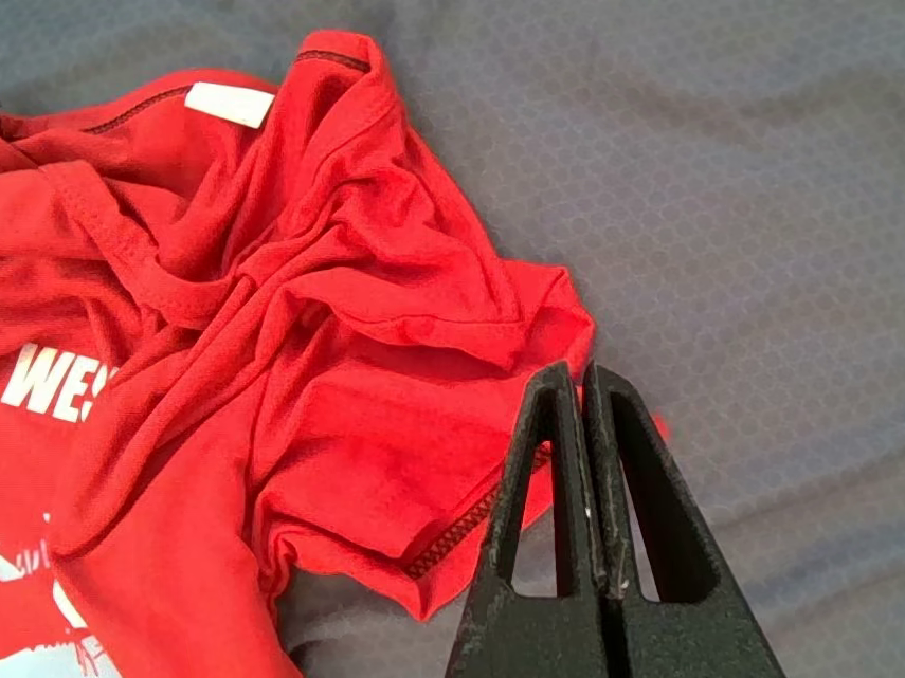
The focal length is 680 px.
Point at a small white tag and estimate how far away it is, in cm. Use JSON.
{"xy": [230, 105], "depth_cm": 26.4}
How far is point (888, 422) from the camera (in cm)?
25.3
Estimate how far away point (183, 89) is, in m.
0.266
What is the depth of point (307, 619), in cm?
25.0
